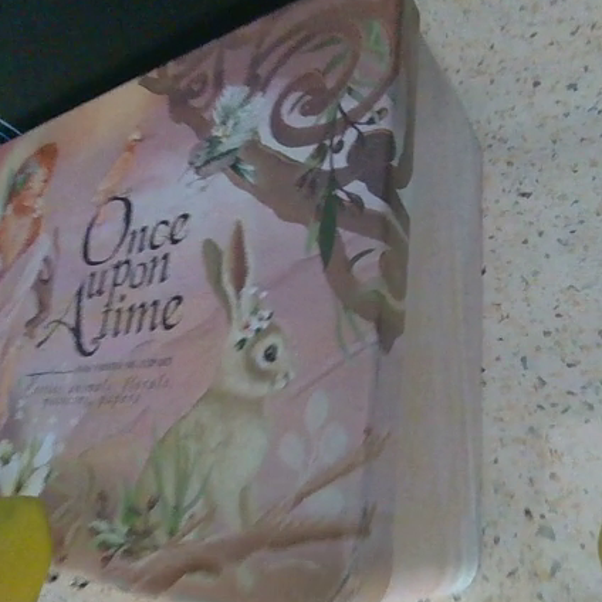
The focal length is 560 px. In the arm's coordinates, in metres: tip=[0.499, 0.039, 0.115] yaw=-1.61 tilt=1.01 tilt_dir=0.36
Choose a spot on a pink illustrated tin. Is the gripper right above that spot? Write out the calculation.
Pink illustrated tin: at (196, 331)
Spot straight below the gripper: (390, 532)
Offset right in the picture: about -0.050 m
Offset up in the picture: about 0.053 m
Picture right, in the arm's axes = (cos(yaw), sin(yaw)) = (cos(-1.61), sin(-1.61)) = (-0.039, -0.999)
Picture up, in the arm's axes = (-sin(yaw), cos(yaw)) = (0.999, -0.039)
Move = offset right * picture right + offset up * picture up = -0.050 * (-0.039, -0.999) + 0.053 * (0.999, -0.039) = (0.055, 0.048) m
New position = tip + move = (0.499, 0.039) + (0.055, 0.048) = (0.554, 0.087) m
Length of the move = sqrt(0.055^2 + 0.048^2) = 0.073 m
Lined up (within 0.02 m)? 0.073 >= 0.02, so no
